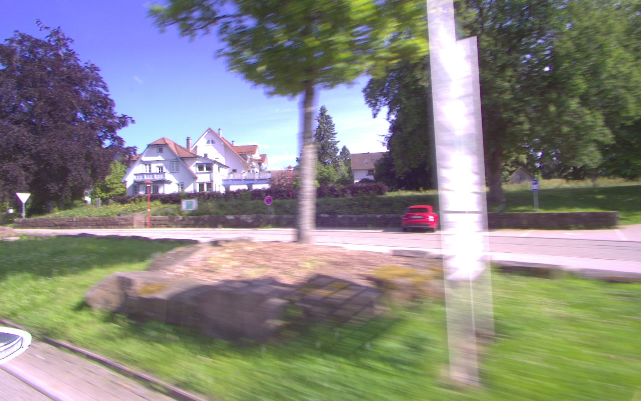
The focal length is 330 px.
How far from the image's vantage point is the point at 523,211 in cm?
2058

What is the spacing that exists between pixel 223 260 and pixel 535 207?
888 inches

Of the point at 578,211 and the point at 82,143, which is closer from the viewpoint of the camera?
the point at 578,211

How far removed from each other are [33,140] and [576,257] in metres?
37.0

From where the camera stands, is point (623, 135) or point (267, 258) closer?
point (267, 258)

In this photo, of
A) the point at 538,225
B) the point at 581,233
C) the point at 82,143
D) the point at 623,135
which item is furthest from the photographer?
the point at 82,143

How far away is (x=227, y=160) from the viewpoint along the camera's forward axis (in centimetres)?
6173

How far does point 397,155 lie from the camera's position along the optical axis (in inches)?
1033

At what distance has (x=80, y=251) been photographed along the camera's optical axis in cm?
744

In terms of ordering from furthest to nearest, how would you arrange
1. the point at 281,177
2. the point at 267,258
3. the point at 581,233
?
the point at 281,177
the point at 581,233
the point at 267,258

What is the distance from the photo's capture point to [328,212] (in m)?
25.6

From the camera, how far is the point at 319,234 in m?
16.5

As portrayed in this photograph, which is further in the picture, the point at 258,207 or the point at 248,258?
the point at 258,207

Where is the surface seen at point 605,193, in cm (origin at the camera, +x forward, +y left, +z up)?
(2453, -2132, 96)

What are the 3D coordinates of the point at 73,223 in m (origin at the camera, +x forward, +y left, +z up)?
(25.44, 19.18, -1.27)

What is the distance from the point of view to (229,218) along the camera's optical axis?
25.0m

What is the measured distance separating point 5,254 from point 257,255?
6693 millimetres

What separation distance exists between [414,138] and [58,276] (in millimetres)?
22090

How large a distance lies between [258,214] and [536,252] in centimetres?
1817

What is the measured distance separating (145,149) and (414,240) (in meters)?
41.8

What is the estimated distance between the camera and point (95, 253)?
704 centimetres

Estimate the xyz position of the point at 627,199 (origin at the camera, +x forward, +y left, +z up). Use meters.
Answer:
(22.35, -20.88, 0.44)

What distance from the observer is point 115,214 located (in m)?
26.2
